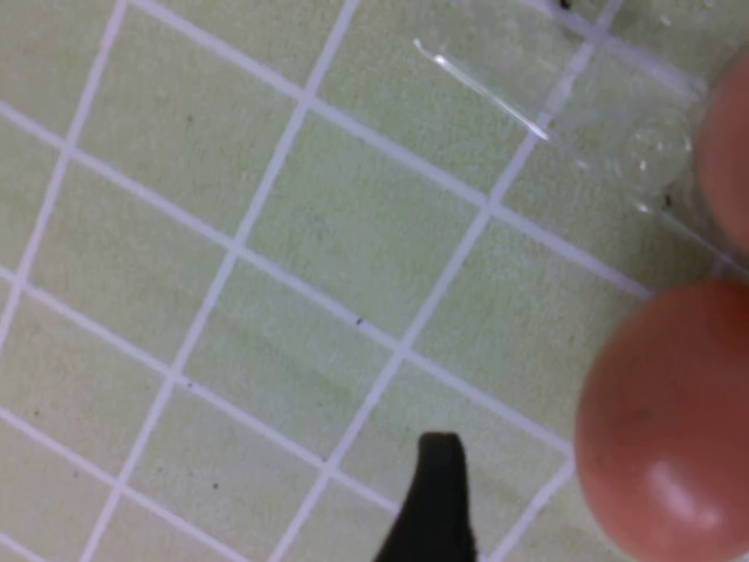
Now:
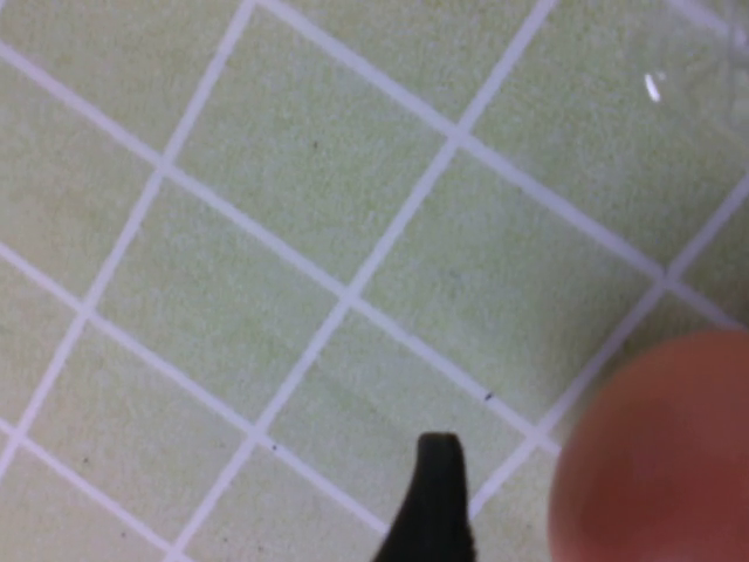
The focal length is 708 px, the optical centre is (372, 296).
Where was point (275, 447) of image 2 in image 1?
[191, 385]
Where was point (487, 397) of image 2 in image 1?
[358, 322]
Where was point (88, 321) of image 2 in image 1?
[23, 291]
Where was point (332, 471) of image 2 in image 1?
[241, 400]
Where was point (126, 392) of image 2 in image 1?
[62, 350]
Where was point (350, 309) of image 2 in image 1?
[238, 258]
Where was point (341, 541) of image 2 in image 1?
[256, 461]
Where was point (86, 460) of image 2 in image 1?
[36, 413]
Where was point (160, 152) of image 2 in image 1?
[64, 137]
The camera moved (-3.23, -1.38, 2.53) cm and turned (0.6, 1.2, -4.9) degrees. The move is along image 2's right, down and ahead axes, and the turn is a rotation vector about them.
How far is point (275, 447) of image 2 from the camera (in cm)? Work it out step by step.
Same point in image 1: (191, 385)
Lens distortion: small
Corrected for the turn = (191, 385) rotated by (-0.6, -1.2, 4.9) degrees = (168, 377)
Disparity in x = 168 - 275 = -107 px
Pixels from centre = 168 - 372 = -204 px
Depth = (focal length * move right - pixels from centre * move ahead) / disparity = (708 * (-3.23) - (-204) * 2.53) / (-107) = (-2286.84 - (-516.12)) / (-107) = -1770.72 / (-107) = 16.5 cm
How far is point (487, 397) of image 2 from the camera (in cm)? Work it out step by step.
Same point in image 1: (358, 322)
Lens distortion: small
Corrected for the turn = (358, 322) rotated by (-0.6, -1.2, 4.9) degrees = (341, 328)
Disparity in x = 341 - 487 = -146 px
Pixels from centre = 341 - 372 = -31 px
Depth = (focal length * move right - pixels from centre * move ahead) / disparity = (708 * (-3.23) - (-31) * 2.53) / (-146) = (-2286.84 - (-78.43)) / (-146) = -2208.41 / (-146) = 15.1 cm
